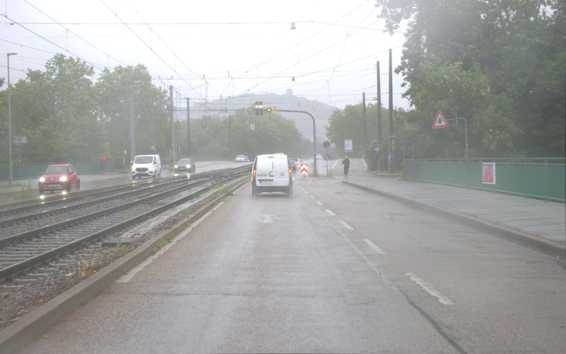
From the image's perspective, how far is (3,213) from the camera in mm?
29218

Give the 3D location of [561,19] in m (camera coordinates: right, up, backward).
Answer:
(18.30, 9.98, -65.92)

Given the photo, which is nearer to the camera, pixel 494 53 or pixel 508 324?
pixel 508 324

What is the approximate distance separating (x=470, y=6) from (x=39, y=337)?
5897cm

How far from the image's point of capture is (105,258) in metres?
15.2

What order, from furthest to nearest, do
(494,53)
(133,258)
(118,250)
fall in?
(494,53) → (118,250) → (133,258)

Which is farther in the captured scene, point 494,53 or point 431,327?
point 494,53

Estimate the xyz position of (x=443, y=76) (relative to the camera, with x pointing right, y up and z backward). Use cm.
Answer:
(896, 530, -5582)

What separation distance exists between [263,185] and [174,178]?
1143 inches

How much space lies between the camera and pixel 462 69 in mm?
55163

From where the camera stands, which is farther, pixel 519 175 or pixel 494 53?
pixel 494 53

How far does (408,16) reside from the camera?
64.7m

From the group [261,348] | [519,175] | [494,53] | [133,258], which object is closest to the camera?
[261,348]

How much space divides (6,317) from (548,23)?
58.6 metres

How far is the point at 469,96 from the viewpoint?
183 feet

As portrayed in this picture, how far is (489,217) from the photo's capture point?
78.2 feet

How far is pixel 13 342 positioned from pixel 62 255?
27.9 ft

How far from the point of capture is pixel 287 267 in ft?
47.4

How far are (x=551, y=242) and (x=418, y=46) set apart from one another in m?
57.1

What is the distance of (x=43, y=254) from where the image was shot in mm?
16916

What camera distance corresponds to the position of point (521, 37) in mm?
63445

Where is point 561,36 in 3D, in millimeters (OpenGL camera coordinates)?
(17834, 8664, -64182)

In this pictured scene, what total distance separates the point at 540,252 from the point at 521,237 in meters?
2.56
